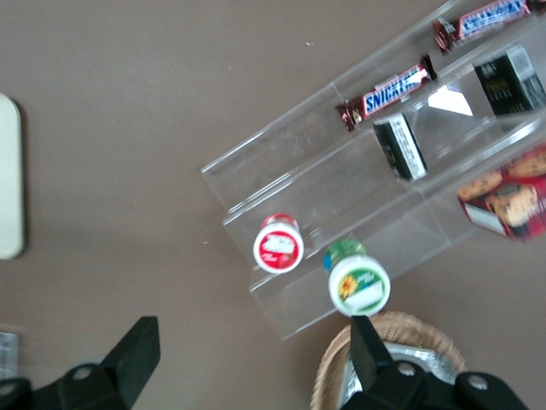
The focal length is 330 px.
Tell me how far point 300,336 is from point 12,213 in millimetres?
526

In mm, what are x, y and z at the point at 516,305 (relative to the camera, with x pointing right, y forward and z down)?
(404, 548, 168)

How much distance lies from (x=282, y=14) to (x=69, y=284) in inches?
22.14

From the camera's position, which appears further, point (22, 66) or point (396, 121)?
point (22, 66)

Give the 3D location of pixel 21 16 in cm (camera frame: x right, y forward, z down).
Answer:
(-38.4, 49.2, -28.4)

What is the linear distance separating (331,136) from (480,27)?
0.241 metres

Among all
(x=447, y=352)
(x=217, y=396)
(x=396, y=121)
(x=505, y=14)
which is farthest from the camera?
(x=217, y=396)

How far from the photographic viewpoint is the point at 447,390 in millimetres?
93

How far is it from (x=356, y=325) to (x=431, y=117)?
45.2cm

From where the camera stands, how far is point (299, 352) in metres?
0.574

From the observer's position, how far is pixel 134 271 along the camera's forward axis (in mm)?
556

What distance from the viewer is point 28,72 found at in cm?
50.5

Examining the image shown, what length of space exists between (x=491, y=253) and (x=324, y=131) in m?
0.340

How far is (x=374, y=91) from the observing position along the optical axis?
452 millimetres

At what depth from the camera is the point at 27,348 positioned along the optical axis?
1.920 ft

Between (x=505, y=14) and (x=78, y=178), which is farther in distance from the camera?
(x=78, y=178)

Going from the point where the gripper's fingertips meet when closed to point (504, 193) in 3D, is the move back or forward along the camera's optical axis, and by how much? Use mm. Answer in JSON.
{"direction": "forward", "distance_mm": 151}

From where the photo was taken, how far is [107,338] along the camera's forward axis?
0.578 m

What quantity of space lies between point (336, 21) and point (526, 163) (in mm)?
320

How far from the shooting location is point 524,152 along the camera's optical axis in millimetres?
353

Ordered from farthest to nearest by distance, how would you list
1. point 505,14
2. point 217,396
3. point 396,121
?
point 217,396
point 505,14
point 396,121

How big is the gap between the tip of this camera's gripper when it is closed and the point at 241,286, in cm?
41.3

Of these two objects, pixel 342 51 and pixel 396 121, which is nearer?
pixel 396 121

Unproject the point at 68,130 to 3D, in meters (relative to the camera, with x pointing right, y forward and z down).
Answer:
(-0.331, 0.518, -0.120)

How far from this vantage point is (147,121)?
51.3 centimetres

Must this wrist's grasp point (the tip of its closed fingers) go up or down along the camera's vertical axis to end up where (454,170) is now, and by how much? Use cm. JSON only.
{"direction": "up", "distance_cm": 9.4}

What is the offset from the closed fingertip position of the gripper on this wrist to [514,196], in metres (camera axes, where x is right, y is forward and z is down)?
(0.222, 0.136, -0.061)
